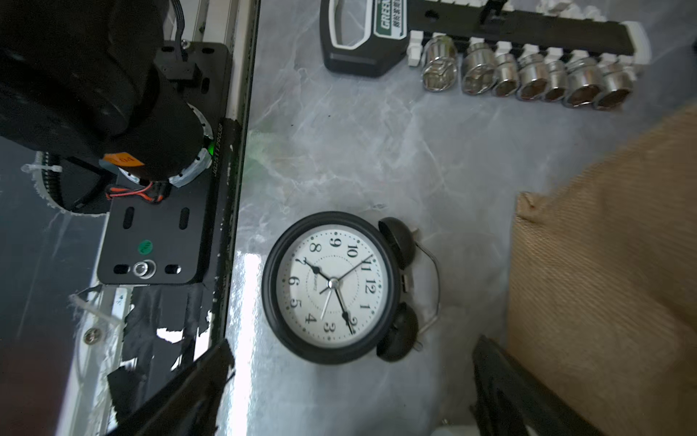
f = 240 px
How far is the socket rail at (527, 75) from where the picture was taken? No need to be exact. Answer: 22 centimetres
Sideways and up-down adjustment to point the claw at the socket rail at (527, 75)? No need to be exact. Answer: 16 centimetres to the right, 10 centimetres up
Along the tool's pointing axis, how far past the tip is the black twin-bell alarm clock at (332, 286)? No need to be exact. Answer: 6 centimetres
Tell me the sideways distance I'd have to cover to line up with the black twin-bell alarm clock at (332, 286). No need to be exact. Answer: 1 centimetre to the left
